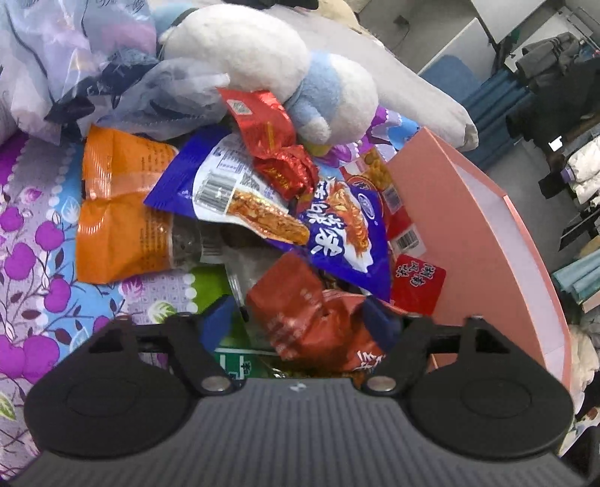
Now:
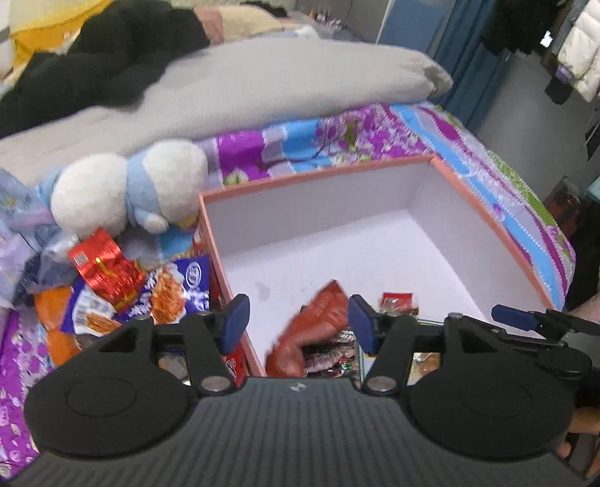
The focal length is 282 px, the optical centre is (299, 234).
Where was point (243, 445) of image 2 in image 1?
on the gripper
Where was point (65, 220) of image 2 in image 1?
[222, 51]
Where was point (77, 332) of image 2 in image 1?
[201, 216]
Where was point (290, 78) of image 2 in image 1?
[389, 77]
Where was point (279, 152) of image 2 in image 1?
[384, 134]
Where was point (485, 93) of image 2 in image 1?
[480, 165]
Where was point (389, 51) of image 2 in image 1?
[444, 97]
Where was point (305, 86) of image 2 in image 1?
[401, 91]
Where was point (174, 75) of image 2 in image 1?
[285, 15]
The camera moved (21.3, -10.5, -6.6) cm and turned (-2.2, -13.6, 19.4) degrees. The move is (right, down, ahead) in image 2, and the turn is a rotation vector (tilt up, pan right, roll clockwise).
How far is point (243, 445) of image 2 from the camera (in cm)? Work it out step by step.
In image 1: it moves with the camera, so can't triangulate
Depth by eye ≈ 4.1 cm
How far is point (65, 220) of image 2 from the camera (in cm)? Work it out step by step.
In image 1: (222, 51)
Lens distortion: too large to triangulate
Depth by eye ≈ 24.3 cm
